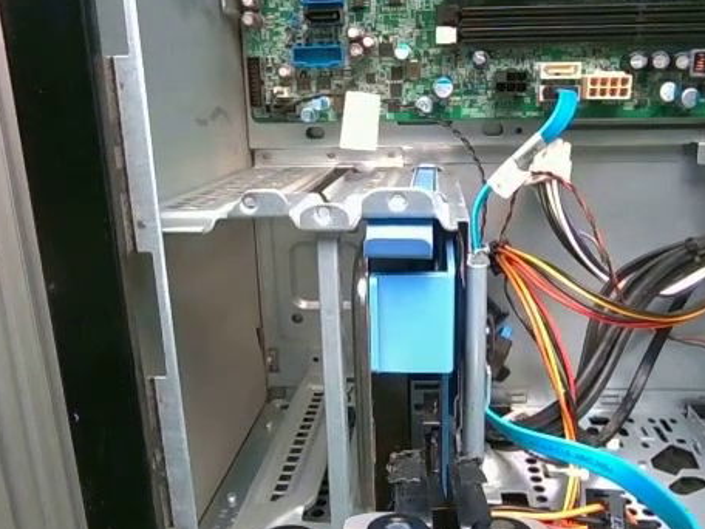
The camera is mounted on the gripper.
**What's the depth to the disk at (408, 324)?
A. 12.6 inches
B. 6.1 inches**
B.

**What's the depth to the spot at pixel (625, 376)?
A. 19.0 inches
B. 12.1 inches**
B.

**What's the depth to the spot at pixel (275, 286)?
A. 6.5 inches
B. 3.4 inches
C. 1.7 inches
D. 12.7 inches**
D.

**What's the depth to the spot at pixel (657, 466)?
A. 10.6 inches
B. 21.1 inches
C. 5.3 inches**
A.

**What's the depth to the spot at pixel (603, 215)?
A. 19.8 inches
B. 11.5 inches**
B.

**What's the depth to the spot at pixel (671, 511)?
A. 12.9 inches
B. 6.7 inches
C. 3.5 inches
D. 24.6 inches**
B.

